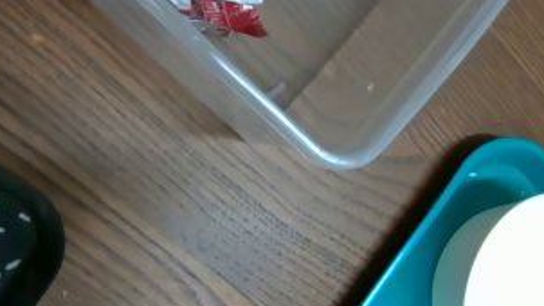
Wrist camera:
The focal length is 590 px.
20 centimeters: is the point at [489, 179] farther than that from the camera? (Y/N) Y.
What distance is the point at [181, 36] from the camera at? [centimeters] Digits only. 18.1
How far from the camera would you say the point at [89, 188] is? [centimeters] Digits only. 26.3
